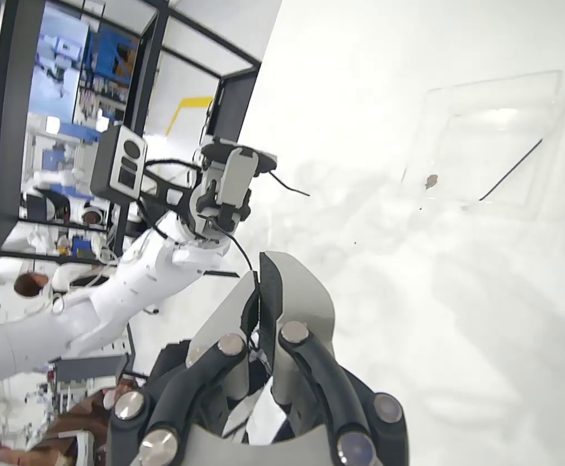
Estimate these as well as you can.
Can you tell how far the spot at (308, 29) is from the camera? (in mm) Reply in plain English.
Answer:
Maybe 458 millimeters.
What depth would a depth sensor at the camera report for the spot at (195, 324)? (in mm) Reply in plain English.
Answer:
Estimated at 1813 millimeters.
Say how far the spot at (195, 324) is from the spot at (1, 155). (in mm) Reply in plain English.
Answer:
Somewhere around 1453 millimeters.
